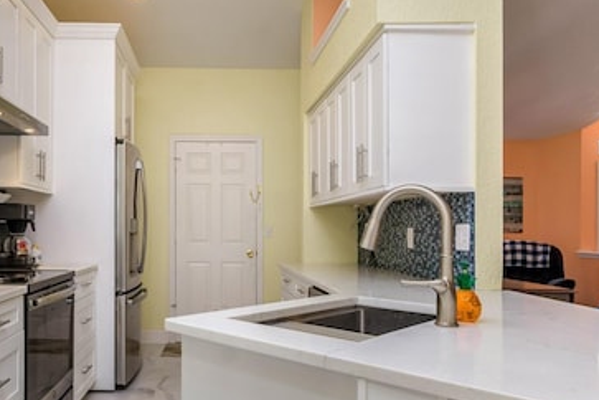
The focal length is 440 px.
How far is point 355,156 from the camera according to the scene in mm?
2500

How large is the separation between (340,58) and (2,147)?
211cm

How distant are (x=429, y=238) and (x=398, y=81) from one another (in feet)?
2.98

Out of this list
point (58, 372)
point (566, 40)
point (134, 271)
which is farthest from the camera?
point (566, 40)

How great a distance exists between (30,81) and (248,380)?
8.11 ft

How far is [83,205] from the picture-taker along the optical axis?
120 inches

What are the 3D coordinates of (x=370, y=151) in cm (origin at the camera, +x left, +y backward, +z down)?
(-33, -229, -24)

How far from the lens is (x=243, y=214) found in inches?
183

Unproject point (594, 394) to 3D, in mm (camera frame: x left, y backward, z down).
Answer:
(-473, -818, 321)

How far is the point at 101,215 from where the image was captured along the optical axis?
3058 mm

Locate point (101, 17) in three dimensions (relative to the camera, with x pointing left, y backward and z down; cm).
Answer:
(179, -380, -164)

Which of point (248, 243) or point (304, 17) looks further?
point (248, 243)

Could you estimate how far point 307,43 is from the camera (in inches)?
146

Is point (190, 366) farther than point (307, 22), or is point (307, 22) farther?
point (307, 22)

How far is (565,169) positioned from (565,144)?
0.35 metres

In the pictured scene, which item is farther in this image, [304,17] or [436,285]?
[304,17]

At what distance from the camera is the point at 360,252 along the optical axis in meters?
3.79

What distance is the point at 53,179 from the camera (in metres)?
3.00

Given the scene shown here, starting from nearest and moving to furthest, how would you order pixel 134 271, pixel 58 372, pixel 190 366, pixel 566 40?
pixel 190 366, pixel 58 372, pixel 134 271, pixel 566 40

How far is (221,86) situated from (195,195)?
1.18 meters

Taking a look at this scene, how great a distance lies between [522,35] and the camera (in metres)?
4.23

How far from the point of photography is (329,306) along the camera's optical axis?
1676 mm

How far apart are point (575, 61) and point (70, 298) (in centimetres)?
496
